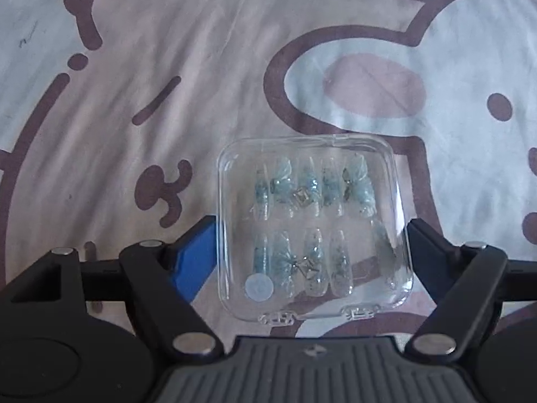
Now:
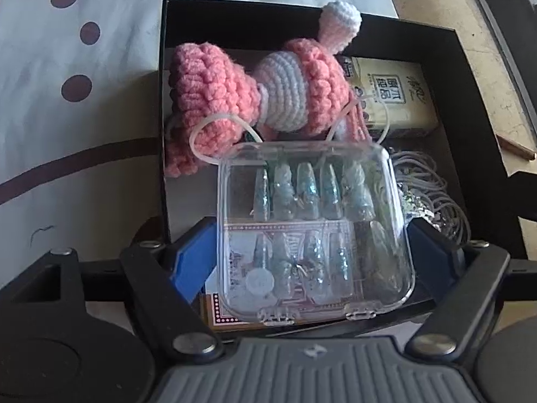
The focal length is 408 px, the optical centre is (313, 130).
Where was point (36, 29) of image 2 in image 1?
[483, 144]
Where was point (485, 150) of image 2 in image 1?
out of view
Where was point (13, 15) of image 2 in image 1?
[451, 117]
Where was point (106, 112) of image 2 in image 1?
out of view
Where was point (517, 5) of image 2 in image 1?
out of view
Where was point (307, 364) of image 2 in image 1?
on the gripper
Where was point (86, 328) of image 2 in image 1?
on the gripper
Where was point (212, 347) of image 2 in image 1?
on the gripper
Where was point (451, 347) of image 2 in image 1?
on the gripper
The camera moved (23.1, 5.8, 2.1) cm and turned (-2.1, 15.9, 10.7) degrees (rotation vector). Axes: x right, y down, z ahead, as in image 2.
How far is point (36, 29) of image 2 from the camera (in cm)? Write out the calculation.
In image 1: (483, 144)
Lens distortion: too large to triangulate
Estimated depth ≈ 23.2 cm
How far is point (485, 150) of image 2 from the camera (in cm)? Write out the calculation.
In image 1: out of view, so can't triangulate
Estimated depth ≈ 24.8 cm
